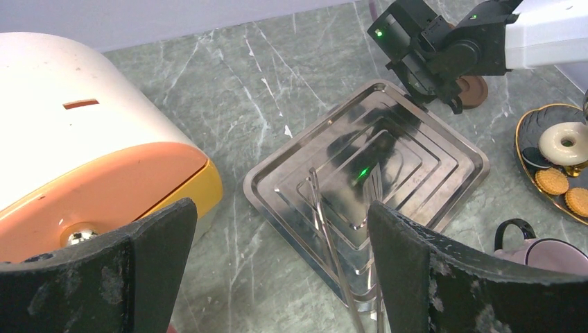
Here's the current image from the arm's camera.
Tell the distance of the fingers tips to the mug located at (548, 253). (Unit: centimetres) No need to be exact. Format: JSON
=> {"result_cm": 40}
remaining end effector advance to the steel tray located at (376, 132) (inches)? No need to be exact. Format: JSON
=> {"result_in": 12}
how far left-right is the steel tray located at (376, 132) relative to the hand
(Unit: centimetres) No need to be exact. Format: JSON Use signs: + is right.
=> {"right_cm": 15}
